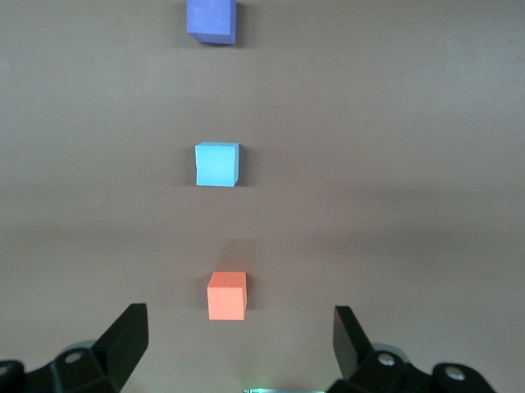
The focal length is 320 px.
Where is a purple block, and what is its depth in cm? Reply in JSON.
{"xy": [212, 20], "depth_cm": 42.9}
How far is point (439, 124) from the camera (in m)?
0.510
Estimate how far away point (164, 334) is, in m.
0.624
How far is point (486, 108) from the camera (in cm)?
50.2
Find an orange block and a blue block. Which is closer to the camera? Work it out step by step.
Orange block: at (225, 295), depth ≈ 53.3 cm
Blue block: at (217, 164), depth ≈ 46.8 cm
Comparison: 46.8 < 53.3
Answer: blue block
